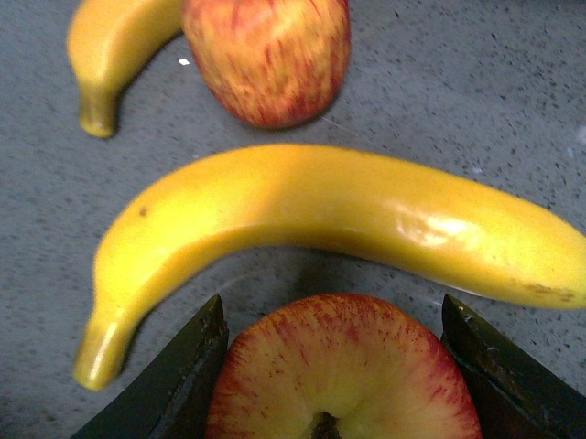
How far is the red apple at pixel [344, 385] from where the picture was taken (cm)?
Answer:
7.4 centimetres
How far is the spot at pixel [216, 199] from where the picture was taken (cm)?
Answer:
13.2 centimetres
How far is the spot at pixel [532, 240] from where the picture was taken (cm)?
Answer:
11.5 centimetres
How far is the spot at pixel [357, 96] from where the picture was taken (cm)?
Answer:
18.2 centimetres
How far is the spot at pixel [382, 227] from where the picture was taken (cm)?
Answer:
12.3 centimetres
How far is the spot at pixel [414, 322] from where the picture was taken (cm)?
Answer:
8.4 centimetres
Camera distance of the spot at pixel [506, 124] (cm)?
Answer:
16.6 centimetres
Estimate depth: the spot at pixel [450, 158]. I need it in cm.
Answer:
16.4 centimetres
